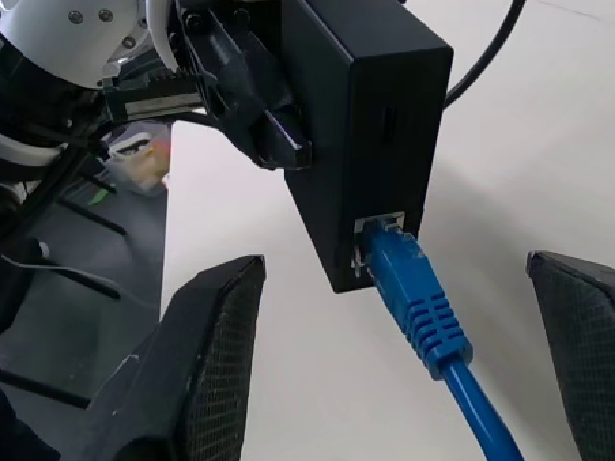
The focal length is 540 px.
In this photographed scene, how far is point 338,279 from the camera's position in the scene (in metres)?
0.140

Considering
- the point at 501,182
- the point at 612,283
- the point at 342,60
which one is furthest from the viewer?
the point at 501,182

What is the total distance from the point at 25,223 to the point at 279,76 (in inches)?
7.81

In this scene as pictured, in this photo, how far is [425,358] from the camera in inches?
4.07

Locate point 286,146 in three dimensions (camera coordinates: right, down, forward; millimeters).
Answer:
(-5, -20, 130)

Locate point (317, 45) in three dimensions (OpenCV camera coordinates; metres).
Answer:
(0.002, -0.040, 0.116)

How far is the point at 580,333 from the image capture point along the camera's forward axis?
0.078 metres

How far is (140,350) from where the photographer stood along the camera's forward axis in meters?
0.071

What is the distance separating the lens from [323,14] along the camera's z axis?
11.6 centimetres

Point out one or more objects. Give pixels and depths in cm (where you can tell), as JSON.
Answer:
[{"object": "box", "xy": [357, 121], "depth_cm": 11.0}, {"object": "blue Ethernet cable", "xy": [418, 305]}]

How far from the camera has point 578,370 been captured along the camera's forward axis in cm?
7.8

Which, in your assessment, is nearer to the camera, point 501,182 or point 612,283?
point 612,283

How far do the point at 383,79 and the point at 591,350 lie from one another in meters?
0.062

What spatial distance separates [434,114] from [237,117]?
5.2 cm

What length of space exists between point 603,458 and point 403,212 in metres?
0.070

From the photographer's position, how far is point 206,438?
6.5cm

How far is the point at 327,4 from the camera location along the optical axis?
0.392 ft

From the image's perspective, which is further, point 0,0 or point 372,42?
point 0,0
